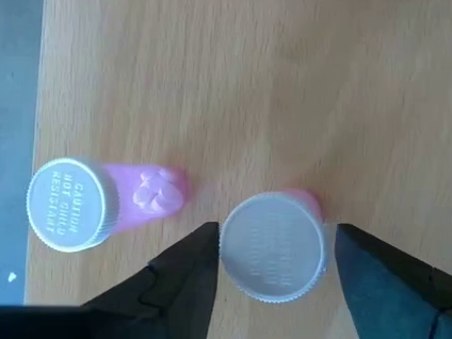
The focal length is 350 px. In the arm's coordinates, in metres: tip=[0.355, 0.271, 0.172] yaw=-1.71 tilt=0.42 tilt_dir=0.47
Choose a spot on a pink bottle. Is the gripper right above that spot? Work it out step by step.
Pink bottle: at (272, 247)
Going straight down, the gripper lands at: (284, 240)
Gap right in the picture ≈ -0.001 m
Gap up in the picture ≈ 0.000 m
Picture right, in the arm's axes = (cos(yaw), sin(yaw)) = (cos(-1.71), sin(-1.71)) = (-0.139, -0.990)
Picture up, in the arm's axes = (-sin(yaw), cos(yaw)) = (0.990, -0.139)
Move = gap right * picture right + gap up * picture up = -0.001 * (-0.139, -0.990) + 0.000 * (0.990, -0.139) = (0.000, 0.001) m
New position = tip + move = (0.355, 0.271) + (0.000, 0.001) = (0.355, 0.272) m
Distance to move = sqrt(0.000^2 + 0.001^2) = 0.001 m
Lined up (within 0.02 m)? 0.001 < 0.02, so yes
